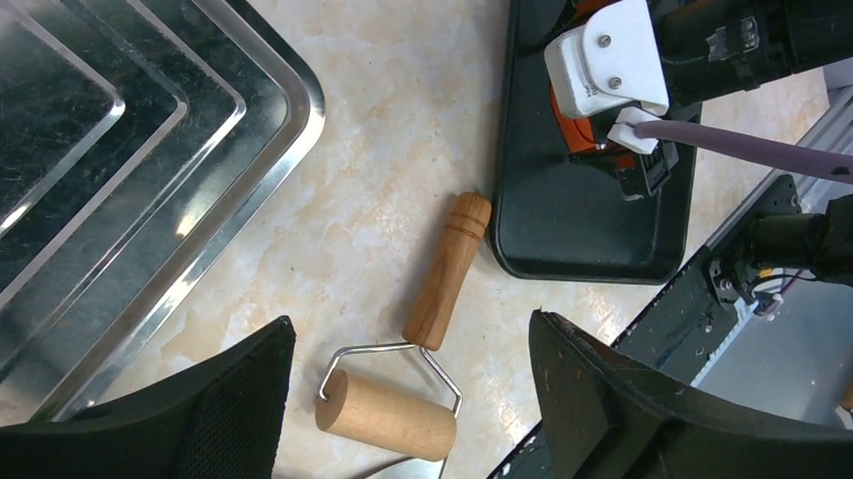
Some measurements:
Toward the silver tray at x=134, y=107 in the image: is the black tray at x=571, y=233 moved up or down?
Answer: up
Seen from the camera, does the black tray at x=571, y=233 have to move closer or farther to get over to the silver tray at x=134, y=107?
Answer: closer
In the picture, is the black tray at x=571, y=233 further left or further right than the wooden rolling pin at x=370, y=412?
Answer: right
What 3D move in camera directions (left/right, up/down, forward/back) takes the wooden rolling pin at x=370, y=412 to the position of the silver tray at x=134, y=107? Report lengths in centimetres. Use signs: + is right and down and forward.
Answer: (-12.5, -18.0, -4.4)
